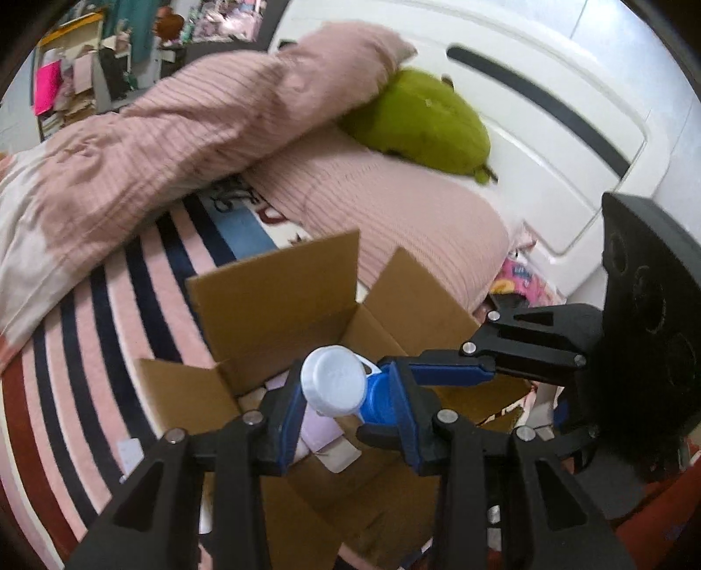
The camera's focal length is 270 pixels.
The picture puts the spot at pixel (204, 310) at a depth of 14.5 centimetres.
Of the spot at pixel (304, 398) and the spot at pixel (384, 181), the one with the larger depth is the spot at pixel (384, 181).
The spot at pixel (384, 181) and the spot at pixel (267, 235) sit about 22.4 centimetres from each other.
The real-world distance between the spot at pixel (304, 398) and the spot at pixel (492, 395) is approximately 14.5 centimetres.
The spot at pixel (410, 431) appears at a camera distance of 7.7 centimetres.
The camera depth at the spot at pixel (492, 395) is 17.0 centimetres.
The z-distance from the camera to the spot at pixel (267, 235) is 40.9 centimetres.
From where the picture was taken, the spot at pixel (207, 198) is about 42.6 centimetres away.
